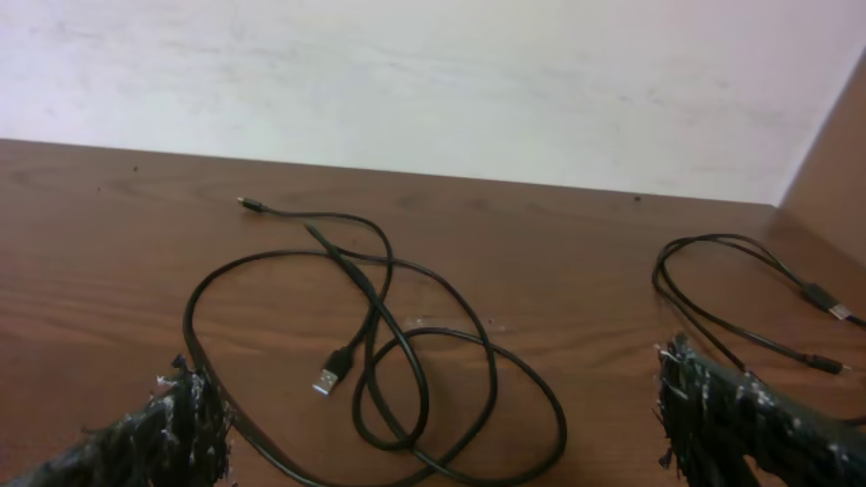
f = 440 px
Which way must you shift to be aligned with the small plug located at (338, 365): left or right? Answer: Easy: left.
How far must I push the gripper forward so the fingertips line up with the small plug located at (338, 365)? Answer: I'd say 16.9 centimetres.
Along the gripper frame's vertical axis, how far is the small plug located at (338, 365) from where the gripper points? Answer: The gripper should go 13.4 centimetres down.
